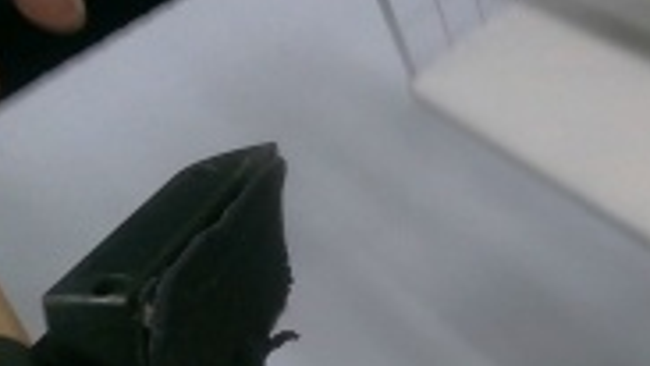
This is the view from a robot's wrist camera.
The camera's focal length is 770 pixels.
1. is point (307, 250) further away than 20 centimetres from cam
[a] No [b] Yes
b
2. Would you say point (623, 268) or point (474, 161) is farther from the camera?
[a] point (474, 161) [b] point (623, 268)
a
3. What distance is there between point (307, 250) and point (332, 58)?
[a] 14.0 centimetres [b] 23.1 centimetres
a
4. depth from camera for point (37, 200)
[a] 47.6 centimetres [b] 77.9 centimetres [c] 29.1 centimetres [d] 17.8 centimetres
a
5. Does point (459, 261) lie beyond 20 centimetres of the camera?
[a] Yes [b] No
a
